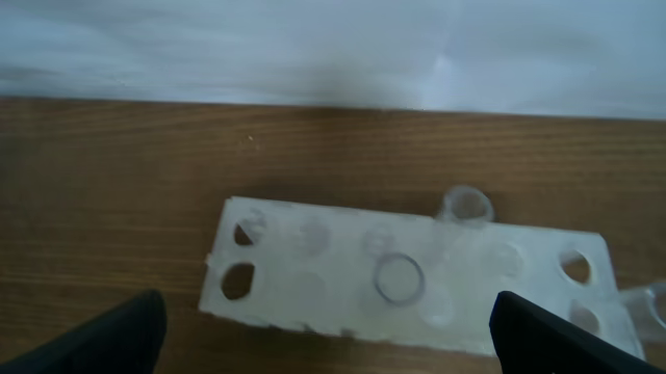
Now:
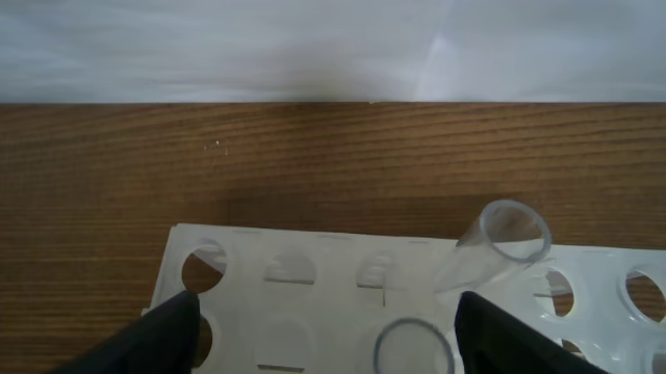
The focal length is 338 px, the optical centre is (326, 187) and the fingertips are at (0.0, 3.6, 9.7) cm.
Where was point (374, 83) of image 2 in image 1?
[385, 94]
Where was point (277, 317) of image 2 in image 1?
[302, 267]
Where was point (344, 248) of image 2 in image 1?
[354, 221]
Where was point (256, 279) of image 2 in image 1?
[288, 240]
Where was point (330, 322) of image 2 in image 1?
[341, 273]
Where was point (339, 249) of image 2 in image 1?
[350, 222]
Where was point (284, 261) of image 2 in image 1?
[309, 228]
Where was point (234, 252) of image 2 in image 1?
[273, 220]
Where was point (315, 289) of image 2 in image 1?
[331, 248]
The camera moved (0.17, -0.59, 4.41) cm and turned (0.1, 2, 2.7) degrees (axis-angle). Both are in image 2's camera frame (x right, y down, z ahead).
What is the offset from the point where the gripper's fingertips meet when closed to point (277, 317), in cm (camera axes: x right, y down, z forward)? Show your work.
Match in image 1: (302, 267)
Lens distortion: small
Without the rotation = (302, 267) rotated by (-0.1, -2, -2.7) degrees = (294, 269)
Disparity in y = 269 - 317 = -48 px
Pixels from centre = 269 - 187 = 82 px
Depth = (focal length * move down - pixels from centre * move ahead) / disparity = (338 * (-0.59) - 82 * 4.41) / (-48) = (-199.42 - 361.62) / (-48) = -561.04 / (-48) = 11.7 cm
Right of the camera = (x - centre x) * depth / focal length = (277 - 326) * 11.7 / 338 = -1.7 cm
Down from the camera = (y - centre y) * depth / focal length = (317 - 187) * 11.7 / 338 = 4.5 cm
From the fingertips = (right, down, depth) - fingertips = (-1.7, 4.5, 11.7) - (0.0, 3.6, 9.7) = (-1.7, 0.9, 2.0) cm
Would closing now pinch that exact spot? maybe
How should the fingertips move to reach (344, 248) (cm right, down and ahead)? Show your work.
Match in image 1: (354, 221)
Lens distortion: small
Without the rotation = (354, 221) rotated by (-0.1, -2, -2.7) degrees = (344, 220)
Disparity in y = 220 - 248 = -28 px
Pixels from centre = 220 - 187 = 33 px
Depth = (focal length * move down - pixels from centre * move ahead) / disparity = (338 * (-0.59) - 33 * 4.41) / (-28) = (-199.42 - 145.53) / (-28) = -344.95 / (-28) = 12.3 cm
Right of the camera = (x - centre x) * depth / focal length = (344 - 326) * 12.3 / 338 = 0.7 cm
Down from the camera = (y - centre y) * depth / focal length = (248 - 187) * 12.3 / 338 = 2.2 cm
From the fingertips = (right, down, depth) - fingertips = (0.7, 2.2, 12.3) - (0.0, 3.6, 9.7) = (0.7, -1.4, 2.6) cm
Would closing now pinch that exact spot? no
